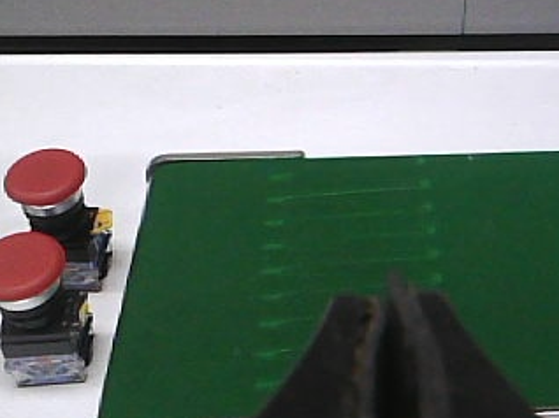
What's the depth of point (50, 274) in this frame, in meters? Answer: approximately 0.394 m
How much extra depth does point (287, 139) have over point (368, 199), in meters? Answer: approximately 0.139 m
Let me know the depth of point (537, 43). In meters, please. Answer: approximately 0.614 m
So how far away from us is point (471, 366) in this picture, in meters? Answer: approximately 0.091 m
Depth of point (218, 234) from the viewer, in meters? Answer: approximately 0.411 m
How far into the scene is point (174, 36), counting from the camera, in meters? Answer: approximately 0.636 m
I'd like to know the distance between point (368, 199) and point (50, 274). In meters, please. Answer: approximately 0.148 m
